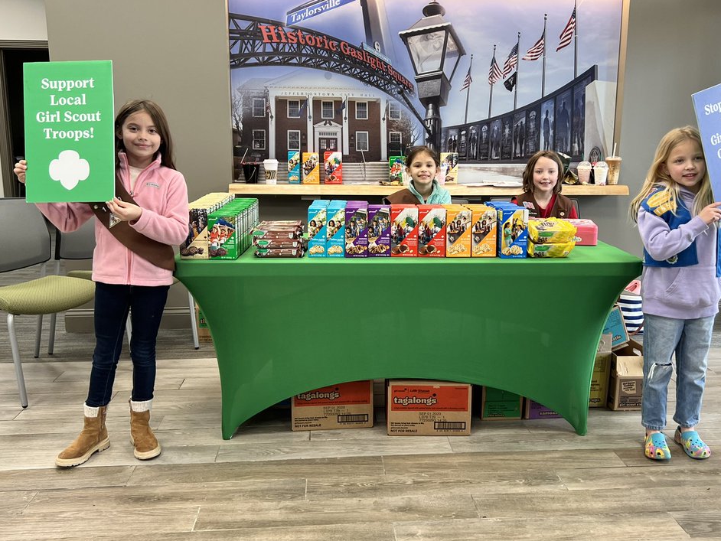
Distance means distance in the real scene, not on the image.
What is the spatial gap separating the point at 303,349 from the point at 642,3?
368 centimetres

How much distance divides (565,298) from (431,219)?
679mm

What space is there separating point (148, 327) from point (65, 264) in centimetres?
233

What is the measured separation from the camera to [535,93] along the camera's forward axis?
4.45m

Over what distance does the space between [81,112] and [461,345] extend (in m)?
1.78

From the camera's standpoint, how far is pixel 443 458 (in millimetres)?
2583

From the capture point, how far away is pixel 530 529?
209 cm

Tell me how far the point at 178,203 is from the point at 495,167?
9.34ft

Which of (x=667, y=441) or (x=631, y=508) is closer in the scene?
(x=631, y=508)

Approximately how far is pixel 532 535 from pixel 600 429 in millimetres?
982

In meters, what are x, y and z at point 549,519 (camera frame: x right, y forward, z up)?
(0.69, 2.15, -0.90)

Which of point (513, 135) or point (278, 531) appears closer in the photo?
point (278, 531)

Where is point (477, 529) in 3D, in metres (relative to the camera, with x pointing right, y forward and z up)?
(0.41, 2.10, -0.91)

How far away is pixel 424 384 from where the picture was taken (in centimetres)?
276

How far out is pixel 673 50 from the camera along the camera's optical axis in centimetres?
436

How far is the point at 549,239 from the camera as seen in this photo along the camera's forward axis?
2511mm

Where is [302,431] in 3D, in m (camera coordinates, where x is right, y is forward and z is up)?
(-0.27, 2.86, -0.77)

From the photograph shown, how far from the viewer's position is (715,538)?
2.03 meters

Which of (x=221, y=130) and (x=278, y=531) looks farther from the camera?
(x=221, y=130)

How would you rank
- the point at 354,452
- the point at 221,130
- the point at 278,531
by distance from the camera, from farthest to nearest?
1. the point at 221,130
2. the point at 354,452
3. the point at 278,531

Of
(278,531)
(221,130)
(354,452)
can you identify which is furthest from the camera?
(221,130)

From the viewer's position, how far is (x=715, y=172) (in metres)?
2.18

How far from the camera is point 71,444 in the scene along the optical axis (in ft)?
8.66
